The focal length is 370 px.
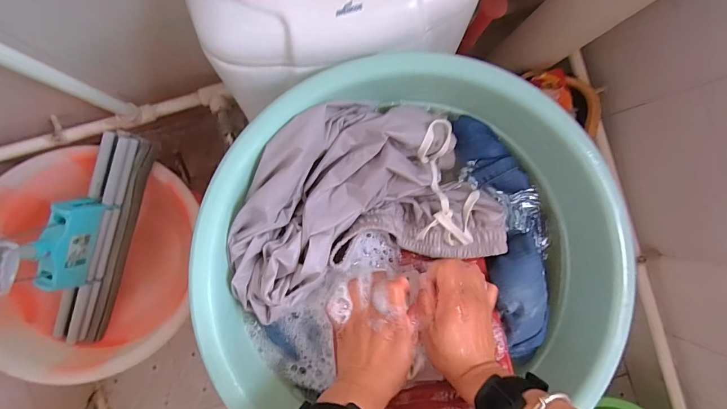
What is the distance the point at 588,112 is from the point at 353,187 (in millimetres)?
647

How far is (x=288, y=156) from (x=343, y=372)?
0.229 metres

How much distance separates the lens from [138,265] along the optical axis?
73.4cm

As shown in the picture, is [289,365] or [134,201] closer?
[289,365]

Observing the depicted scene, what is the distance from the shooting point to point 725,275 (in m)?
0.685

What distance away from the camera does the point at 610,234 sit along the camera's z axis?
1.362 feet

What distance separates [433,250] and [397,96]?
7.55 inches

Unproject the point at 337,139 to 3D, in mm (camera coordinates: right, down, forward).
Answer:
(-30, -74, 417)

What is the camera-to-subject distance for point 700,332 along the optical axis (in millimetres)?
782

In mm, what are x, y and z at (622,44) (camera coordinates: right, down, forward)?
(526, -325, 750)

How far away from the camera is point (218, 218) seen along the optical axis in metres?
0.391

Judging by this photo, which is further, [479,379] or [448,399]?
[448,399]

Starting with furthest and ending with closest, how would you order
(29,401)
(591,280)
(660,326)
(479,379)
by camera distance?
(660,326), (29,401), (591,280), (479,379)

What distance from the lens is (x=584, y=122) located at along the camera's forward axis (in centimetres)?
80.5

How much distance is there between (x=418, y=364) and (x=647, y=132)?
0.715 metres

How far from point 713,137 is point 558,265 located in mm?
433

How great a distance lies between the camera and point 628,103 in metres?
0.781

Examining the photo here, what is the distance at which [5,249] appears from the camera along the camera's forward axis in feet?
1.547

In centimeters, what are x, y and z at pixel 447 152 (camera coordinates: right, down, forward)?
(10.3, -6.4, 45.3)

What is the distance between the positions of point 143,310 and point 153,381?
0.338 m

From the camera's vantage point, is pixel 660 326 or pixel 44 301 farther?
pixel 660 326

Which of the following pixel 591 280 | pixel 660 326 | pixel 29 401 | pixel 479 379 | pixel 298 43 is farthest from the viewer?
pixel 660 326

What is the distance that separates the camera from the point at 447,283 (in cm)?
38.0
